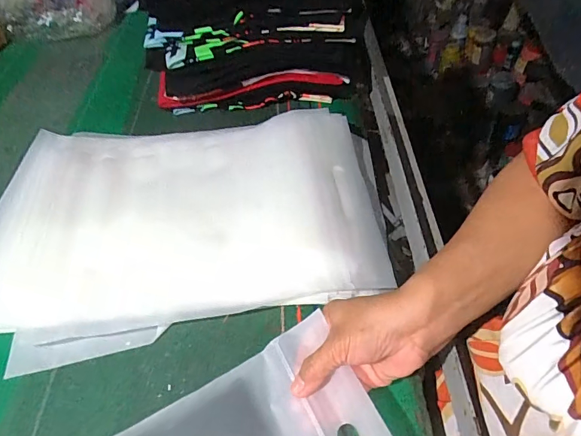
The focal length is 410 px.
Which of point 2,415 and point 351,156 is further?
point 351,156

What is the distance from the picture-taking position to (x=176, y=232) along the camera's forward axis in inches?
18.33

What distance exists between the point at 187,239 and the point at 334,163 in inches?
7.50

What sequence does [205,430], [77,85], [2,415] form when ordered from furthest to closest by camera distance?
[77,85] > [2,415] > [205,430]

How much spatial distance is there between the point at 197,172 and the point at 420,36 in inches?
87.13

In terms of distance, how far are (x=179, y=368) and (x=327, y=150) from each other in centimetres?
29.1

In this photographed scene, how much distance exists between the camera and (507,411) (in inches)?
12.42

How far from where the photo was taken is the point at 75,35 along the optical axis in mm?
794

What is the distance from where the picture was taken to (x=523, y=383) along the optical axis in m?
0.272

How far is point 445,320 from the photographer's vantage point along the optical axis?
312 millimetres

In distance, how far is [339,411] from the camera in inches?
12.78

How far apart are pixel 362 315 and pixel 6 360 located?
33.5 cm

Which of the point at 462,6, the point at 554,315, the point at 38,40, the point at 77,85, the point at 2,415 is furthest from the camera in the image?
the point at 462,6

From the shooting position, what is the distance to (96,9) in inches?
31.40

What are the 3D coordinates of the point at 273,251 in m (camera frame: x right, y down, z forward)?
(-0.017, 0.035, 0.429)

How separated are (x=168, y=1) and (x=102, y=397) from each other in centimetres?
46.0

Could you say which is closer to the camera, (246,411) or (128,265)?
(246,411)

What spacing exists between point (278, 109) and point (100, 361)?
40.9 centimetres

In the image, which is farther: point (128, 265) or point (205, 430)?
point (128, 265)

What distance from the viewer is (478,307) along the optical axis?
0.319 metres

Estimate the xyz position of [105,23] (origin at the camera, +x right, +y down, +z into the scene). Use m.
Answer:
(-0.357, -0.377, 0.805)

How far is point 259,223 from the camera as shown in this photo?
456mm

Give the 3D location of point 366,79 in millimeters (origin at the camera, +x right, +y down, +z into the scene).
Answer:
(112, -204, 602)
